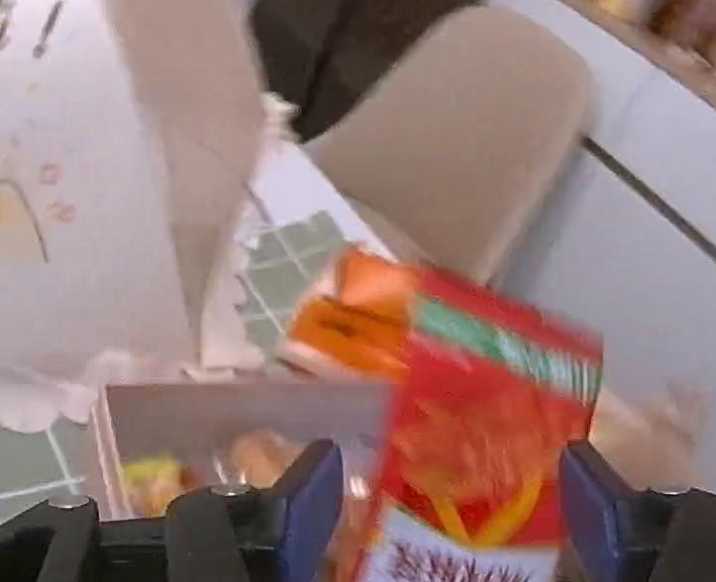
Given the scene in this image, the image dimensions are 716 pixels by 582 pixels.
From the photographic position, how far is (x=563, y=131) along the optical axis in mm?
1188

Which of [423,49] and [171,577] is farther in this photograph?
[423,49]

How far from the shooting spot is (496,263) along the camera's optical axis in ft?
4.02

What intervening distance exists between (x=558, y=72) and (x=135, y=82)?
0.97 meters

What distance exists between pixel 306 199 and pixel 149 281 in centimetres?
28.6

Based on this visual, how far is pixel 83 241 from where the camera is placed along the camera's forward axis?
40.3 centimetres

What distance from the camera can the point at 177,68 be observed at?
597 mm

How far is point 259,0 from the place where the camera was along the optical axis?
203.0cm

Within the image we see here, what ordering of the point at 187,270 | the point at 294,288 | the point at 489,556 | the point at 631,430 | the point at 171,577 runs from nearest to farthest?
the point at 171,577 → the point at 489,556 → the point at 631,430 → the point at 187,270 → the point at 294,288

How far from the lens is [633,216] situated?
1.19 metres

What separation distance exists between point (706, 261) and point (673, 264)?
0.200ft

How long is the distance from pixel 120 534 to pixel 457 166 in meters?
1.24

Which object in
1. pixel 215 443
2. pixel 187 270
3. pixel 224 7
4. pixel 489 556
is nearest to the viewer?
pixel 489 556

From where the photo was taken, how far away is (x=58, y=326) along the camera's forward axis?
40.0 centimetres

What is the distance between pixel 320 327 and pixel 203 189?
0.19 m

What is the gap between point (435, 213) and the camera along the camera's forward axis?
4.329 ft

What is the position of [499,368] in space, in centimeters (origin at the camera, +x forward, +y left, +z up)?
(15.9, -3.1, -1.7)

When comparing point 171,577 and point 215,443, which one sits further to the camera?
point 215,443

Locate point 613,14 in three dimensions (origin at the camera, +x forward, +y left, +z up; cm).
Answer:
(126.0, -46.9, 52.1)

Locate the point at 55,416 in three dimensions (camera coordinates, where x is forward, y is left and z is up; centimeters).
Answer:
(39.4, 17.3, -7.1)

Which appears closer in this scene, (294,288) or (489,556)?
(489,556)

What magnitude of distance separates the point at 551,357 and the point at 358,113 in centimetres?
129.1

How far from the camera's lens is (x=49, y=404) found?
0.40 meters
